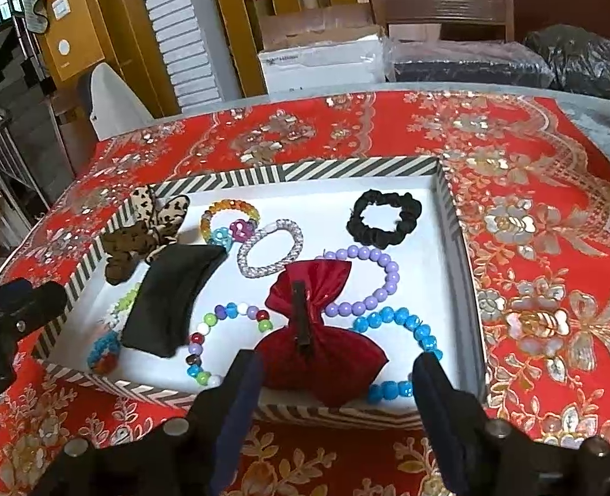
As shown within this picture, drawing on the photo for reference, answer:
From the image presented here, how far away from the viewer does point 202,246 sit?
0.28m

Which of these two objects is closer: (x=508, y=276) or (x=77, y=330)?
(x=508, y=276)

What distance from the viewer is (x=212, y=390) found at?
0.09 metres

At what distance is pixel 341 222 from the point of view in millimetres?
305

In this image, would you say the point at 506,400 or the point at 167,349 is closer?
the point at 506,400

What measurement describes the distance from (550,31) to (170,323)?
90.6 cm

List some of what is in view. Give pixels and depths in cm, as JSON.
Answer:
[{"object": "red bow", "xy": [318, 335], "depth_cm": 20.2}, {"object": "striped tray", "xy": [303, 170], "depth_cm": 32.7}]

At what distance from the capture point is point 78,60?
0.99 m

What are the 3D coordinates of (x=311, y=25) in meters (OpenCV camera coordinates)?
(0.006, -0.645, 0.874)

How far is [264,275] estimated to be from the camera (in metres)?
0.28

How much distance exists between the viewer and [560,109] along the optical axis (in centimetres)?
41.1

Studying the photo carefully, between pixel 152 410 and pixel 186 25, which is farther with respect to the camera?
pixel 186 25

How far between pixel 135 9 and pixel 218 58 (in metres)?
0.38

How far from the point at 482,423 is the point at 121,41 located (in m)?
1.39

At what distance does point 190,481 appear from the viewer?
6.2 centimetres

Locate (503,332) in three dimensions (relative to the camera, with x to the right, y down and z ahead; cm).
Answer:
(12.8, 5.4, 19.8)

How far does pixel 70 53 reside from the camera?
97.3 centimetres

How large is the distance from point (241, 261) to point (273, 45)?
67.4 centimetres
